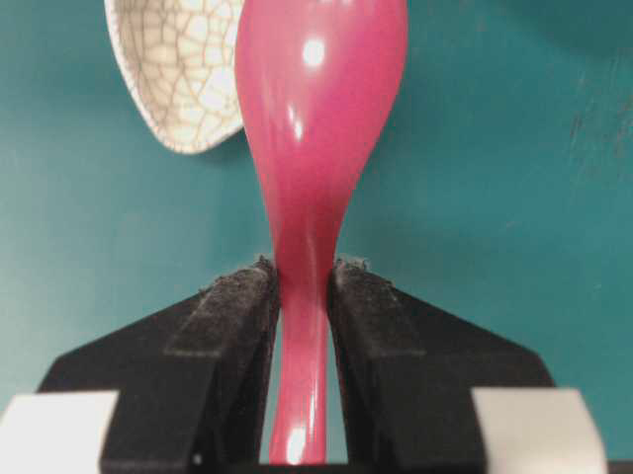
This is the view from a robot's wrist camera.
(1) Find the depth of point [412, 277].
Solution: approximately 26 cm
(2) What's the z-distance of point [595, 131] from the camera?
Solution: approximately 27 cm
(3) Check whether point [91, 82] lies at a greater depth than point [234, 219]. True or false?
Solution: false
(4) 60 cm: is point [445, 166] farther than that from the camera? True or false?
Solution: false
